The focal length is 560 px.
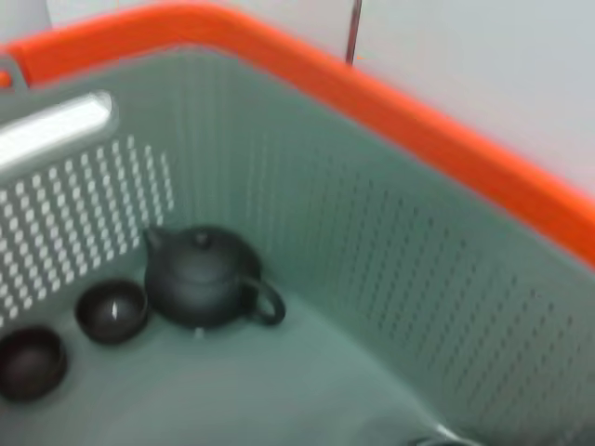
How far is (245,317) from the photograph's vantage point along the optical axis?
16.02 inches

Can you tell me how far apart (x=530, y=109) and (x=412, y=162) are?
0.06 m

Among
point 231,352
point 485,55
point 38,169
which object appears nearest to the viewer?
point 485,55

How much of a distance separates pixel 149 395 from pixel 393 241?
0.18 m

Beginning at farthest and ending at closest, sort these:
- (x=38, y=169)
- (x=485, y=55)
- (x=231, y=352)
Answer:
(x=231, y=352)
(x=38, y=169)
(x=485, y=55)

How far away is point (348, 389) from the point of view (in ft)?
1.23

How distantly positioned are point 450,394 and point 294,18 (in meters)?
0.26

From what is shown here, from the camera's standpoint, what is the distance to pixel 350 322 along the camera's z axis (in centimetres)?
40.2

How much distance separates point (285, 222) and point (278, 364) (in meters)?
0.10

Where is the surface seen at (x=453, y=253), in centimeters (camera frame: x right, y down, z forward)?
(8.1, 1.4, 30.4)

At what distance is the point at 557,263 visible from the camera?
0.26m

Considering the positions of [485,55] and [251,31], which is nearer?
[485,55]

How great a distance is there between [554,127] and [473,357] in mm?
140

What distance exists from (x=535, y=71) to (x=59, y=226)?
283 millimetres

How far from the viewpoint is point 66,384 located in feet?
1.19

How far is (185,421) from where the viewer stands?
35.1cm

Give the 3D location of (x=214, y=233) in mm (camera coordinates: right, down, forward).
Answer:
(-64, 5, 402)

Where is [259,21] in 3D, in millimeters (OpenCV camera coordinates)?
(-27, -127, 350)

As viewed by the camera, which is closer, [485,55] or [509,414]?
[485,55]

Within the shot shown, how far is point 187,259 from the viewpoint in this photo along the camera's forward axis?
0.38 meters

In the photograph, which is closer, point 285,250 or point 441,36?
point 441,36

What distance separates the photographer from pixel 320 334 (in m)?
0.40

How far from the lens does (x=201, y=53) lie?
0.35 metres
